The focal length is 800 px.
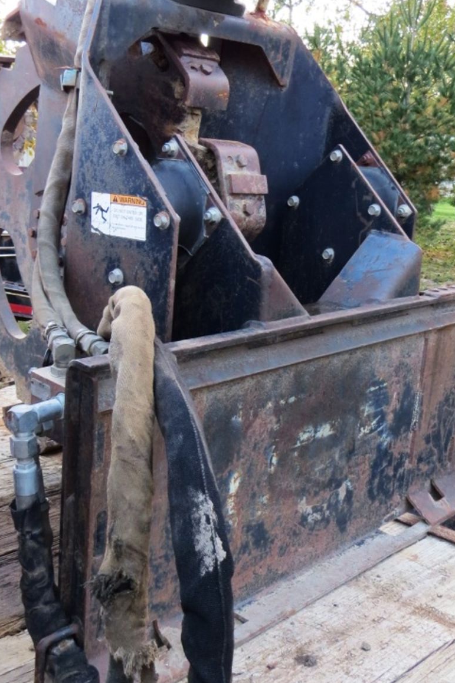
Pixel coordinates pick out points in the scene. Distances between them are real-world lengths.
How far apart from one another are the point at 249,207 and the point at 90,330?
24.1 inches

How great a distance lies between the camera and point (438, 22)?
16.5 meters

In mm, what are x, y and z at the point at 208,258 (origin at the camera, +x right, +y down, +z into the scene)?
(-50, -222, 2124)

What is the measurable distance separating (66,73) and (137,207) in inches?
18.3

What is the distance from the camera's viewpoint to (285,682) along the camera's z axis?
70.2 inches

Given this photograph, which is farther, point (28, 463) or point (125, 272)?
point (125, 272)

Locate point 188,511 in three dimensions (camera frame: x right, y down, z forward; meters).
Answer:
(-0.05, 0.22, 1.07)

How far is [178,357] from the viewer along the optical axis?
1.67 meters

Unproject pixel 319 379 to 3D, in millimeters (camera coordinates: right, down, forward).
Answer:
(228, 92, 2023)

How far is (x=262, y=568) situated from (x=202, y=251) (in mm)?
815

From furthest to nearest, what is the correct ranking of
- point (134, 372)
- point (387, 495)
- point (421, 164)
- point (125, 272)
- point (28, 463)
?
point (421, 164), point (387, 495), point (125, 272), point (28, 463), point (134, 372)

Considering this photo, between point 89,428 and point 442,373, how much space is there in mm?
1331

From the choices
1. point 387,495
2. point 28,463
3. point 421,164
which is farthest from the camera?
point 421,164

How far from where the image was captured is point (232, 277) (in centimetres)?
208

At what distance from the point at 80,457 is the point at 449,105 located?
29.1 ft

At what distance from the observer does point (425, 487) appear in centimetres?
253

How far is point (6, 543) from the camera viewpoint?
2165 millimetres

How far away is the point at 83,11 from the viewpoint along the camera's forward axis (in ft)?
7.23

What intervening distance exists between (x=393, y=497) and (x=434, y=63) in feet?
26.7

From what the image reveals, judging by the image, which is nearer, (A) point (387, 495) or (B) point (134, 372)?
(B) point (134, 372)

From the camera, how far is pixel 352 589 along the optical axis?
84.2 inches

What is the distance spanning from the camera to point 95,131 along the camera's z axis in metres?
2.00

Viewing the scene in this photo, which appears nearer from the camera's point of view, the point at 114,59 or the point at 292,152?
the point at 114,59
